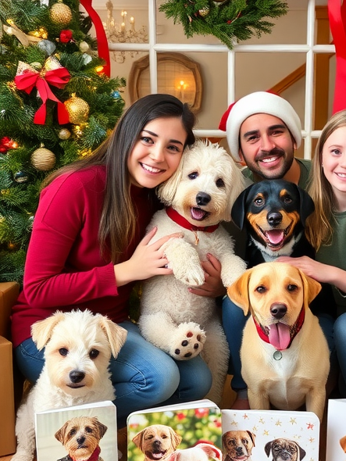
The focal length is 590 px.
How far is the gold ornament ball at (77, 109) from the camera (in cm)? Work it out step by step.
Edges: (74, 93), (74, 125)
Physical size ~ 12.8 cm
Size in pixels = 125 - 93 = 32 px
Distance from the camera = focal length * physical size / size in pixels = 590 * 12.8 / 32 = 236.0 cm
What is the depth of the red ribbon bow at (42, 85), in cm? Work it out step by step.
Edges: (44, 66), (44, 124)
Physical size ~ 23.0 cm
Size in pixels = 124 - 66 = 58 px
Distance from the camera = focal length * physical size / size in pixels = 590 * 23.0 / 58 = 234.0 cm
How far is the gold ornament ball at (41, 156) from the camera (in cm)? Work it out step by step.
Edges: (33, 151), (53, 167)
Physical size ~ 10.7 cm
Size in pixels = sqrt((53 - 33)**2 + (167 - 151)**2) = 26 px
Distance from the camera = focal length * physical size / size in pixels = 590 * 10.7 / 26 = 242.8 cm
